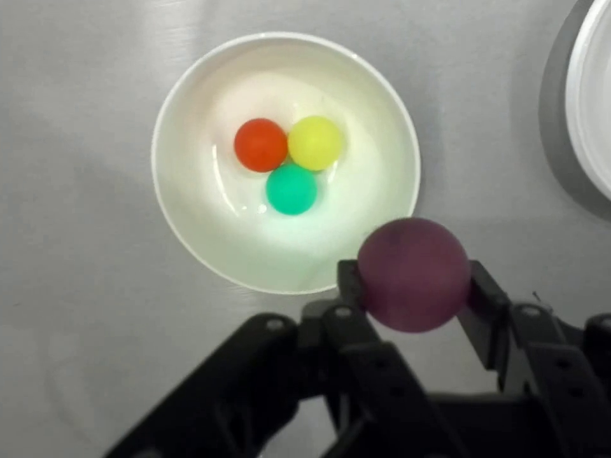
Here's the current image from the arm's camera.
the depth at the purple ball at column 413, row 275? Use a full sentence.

The distance from the camera to the purple ball at column 413, row 275 is 0.153m.

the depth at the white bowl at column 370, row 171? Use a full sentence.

The distance from the camera to the white bowl at column 370, row 171 is 0.355m.

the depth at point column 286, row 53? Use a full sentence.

The distance from the camera to point column 286, row 53 is 0.302m.

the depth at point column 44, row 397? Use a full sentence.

The distance from the camera to point column 44, row 397 is 0.490m.

